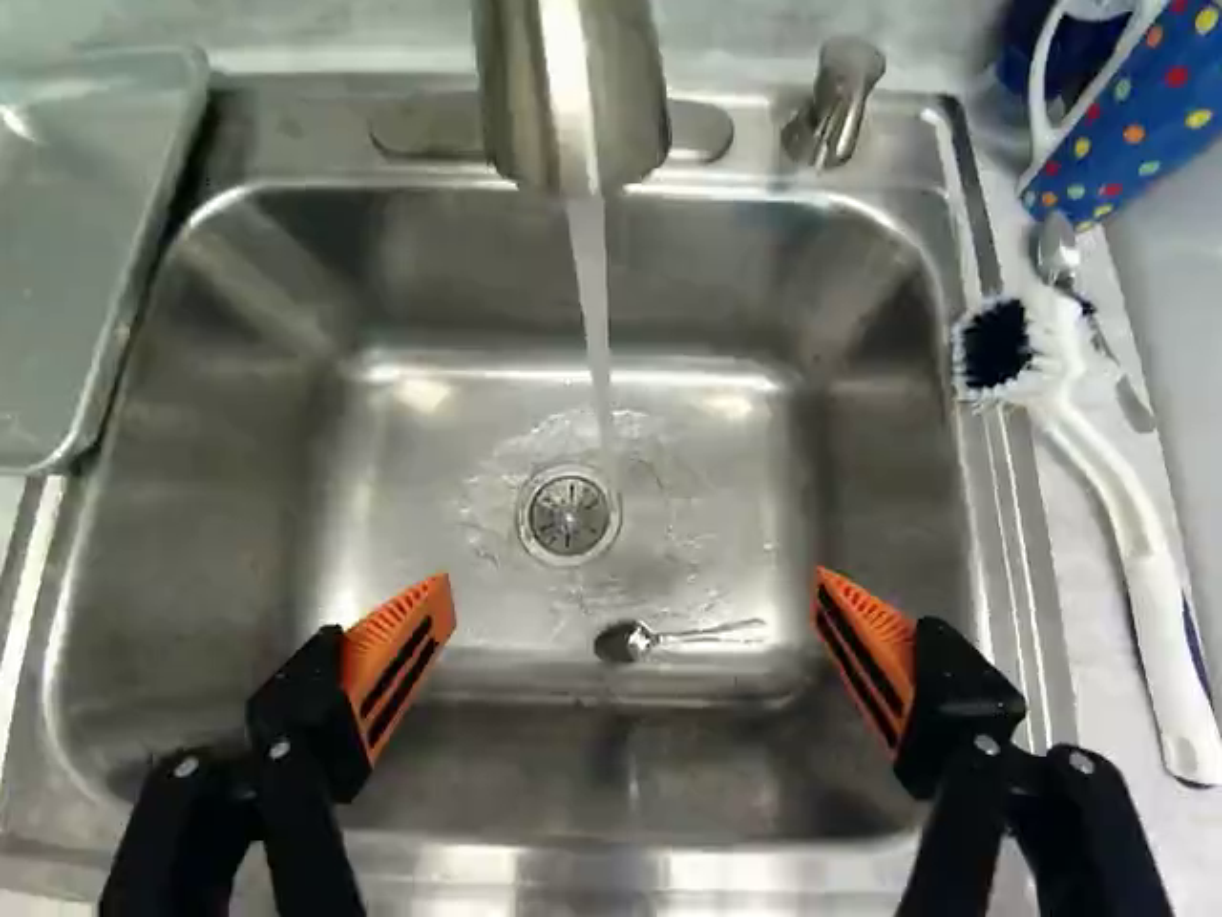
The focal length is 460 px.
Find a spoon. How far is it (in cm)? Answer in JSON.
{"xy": [623, 642], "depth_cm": 46.2}
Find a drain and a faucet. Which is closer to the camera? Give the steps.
Drain: at (568, 516), depth ~ 49.3 cm
Faucet: at (516, 96), depth ~ 11.5 cm
Depths: 11.5 < 49.3
Answer: faucet
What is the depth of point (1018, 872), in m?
0.237
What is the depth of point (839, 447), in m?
0.429
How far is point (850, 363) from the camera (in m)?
0.398
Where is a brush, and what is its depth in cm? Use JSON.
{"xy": [1127, 497], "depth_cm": 25.9}
